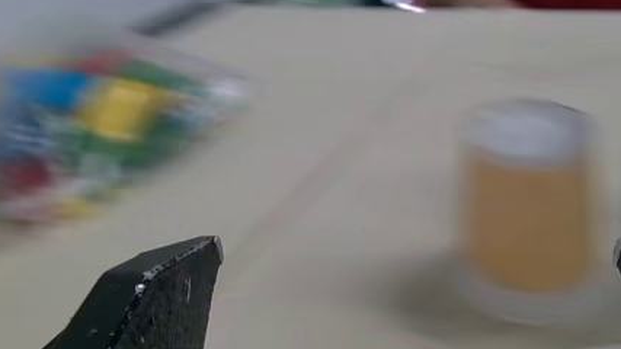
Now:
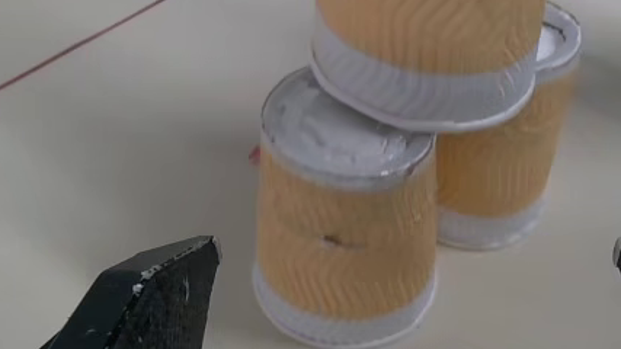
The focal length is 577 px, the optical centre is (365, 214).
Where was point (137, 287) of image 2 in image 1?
on the gripper
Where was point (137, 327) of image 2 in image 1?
on the gripper
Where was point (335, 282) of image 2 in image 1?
out of view
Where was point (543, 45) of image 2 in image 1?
out of view
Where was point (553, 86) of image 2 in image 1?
out of view
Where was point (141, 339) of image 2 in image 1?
on the gripper
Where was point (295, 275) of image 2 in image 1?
out of view
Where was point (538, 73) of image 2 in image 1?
out of view
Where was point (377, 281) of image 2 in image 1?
out of view
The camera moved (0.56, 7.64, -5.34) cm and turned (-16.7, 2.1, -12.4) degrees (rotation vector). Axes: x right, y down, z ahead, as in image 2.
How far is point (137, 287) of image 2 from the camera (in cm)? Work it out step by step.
In image 1: it moves with the camera, so can't triangulate
Depth by eye ≈ 7.1 cm
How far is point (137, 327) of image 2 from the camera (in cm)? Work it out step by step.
In image 1: it moves with the camera, so can't triangulate
Depth by eye ≈ 6.8 cm
